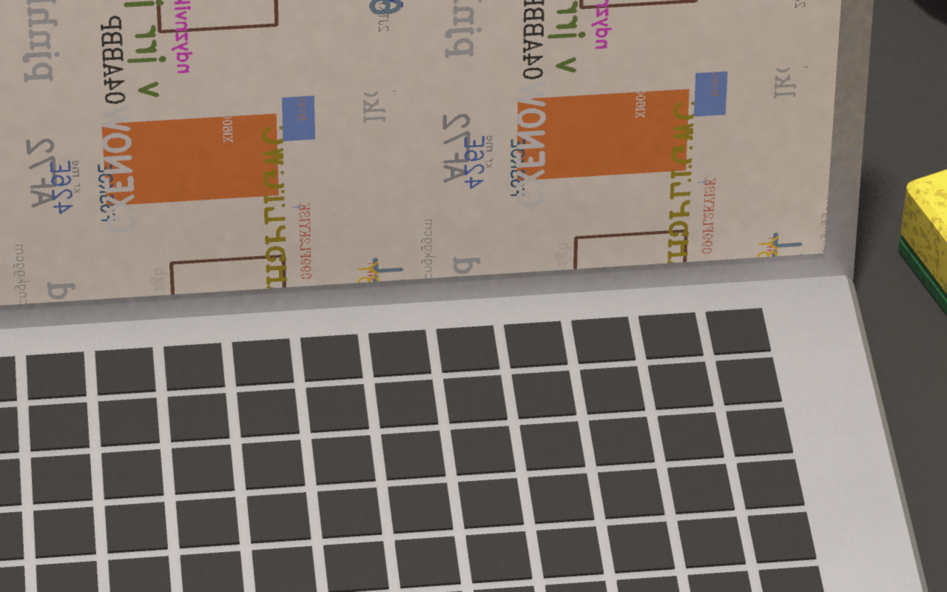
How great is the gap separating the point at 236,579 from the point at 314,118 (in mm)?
128

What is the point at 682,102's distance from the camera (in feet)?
3.688

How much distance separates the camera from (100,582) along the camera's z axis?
3.549 ft

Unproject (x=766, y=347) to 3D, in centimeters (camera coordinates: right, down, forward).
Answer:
(8.2, 1.4, 114.5)

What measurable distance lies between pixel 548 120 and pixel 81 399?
0.149 m

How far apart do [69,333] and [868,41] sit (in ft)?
0.771

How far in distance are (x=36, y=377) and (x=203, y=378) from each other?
4.6 centimetres

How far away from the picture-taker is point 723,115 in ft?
3.702

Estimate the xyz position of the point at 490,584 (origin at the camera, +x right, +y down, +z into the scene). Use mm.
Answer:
(5, 76, 1084)

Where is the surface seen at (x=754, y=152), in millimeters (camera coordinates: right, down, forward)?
(78, -40, 1137)

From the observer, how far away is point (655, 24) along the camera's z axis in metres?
1.108

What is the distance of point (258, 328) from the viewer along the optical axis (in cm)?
114.7

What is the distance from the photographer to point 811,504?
1.106 m

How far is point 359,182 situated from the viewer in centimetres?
112.8

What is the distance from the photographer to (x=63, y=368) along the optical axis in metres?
1.133

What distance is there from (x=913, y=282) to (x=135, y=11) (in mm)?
246

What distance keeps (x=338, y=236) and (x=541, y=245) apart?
2.26 inches

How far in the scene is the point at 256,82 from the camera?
110.5 centimetres
